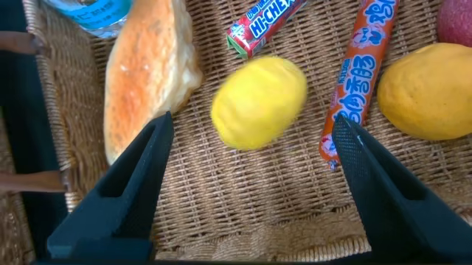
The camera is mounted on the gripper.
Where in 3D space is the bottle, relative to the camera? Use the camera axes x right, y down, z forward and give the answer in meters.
[-0.113, -0.101, 0.198]

